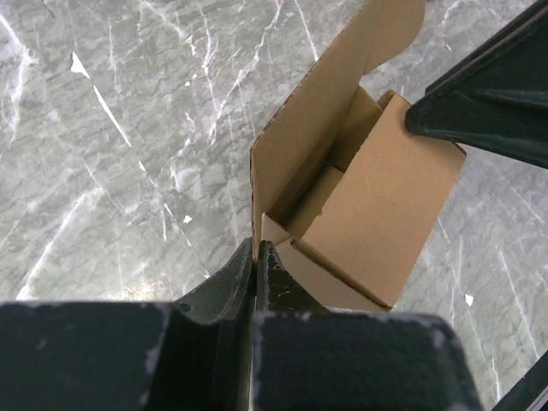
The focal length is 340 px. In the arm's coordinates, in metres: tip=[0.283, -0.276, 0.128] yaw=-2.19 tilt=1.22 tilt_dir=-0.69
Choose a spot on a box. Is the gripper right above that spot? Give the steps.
Box: at (351, 188)
Spot straight below the gripper: (237, 277)
Offset right in the picture ≈ 0.047 m
Offset up in the picture ≈ 0.034 m
Picture right, in the arm's axes = (cos(yaw), sin(yaw)) = (cos(-2.19), sin(-2.19)) = (-0.580, -0.814)
Picture up, in the arm's axes = (-sin(yaw), cos(yaw)) = (0.814, -0.580)
Move = offset right × picture right + offset up × picture up = 0.047 × (-0.580, -0.814) + 0.034 × (0.814, -0.580) = (0.000, -0.058) m
Target = tip + move = (0.283, -0.276) + (0.000, -0.058) = (0.283, -0.334) m
Length of the move = √(0.000² + (-0.058)²) = 0.058 m
Lined up (within 0.02 m)? 0.058 ≥ 0.02, so no
